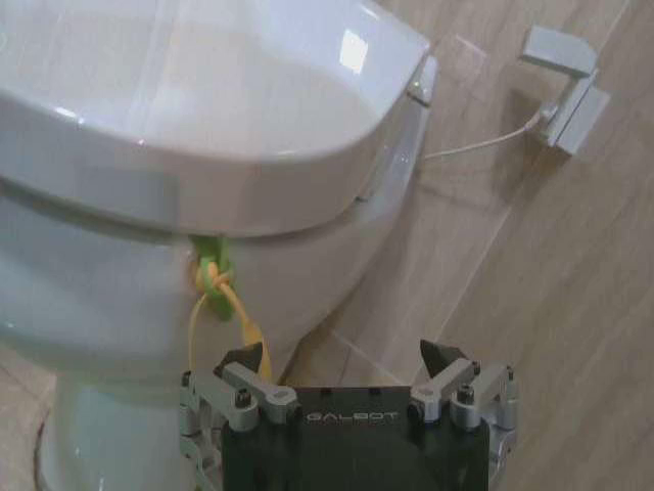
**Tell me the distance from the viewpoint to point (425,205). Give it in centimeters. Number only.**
69.4

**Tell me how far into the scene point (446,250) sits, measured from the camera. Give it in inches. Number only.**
27.5

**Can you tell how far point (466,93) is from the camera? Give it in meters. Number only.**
0.631

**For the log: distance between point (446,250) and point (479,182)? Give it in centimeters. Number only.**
12.1

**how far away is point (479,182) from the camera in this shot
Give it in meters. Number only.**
0.656

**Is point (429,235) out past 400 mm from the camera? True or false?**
true

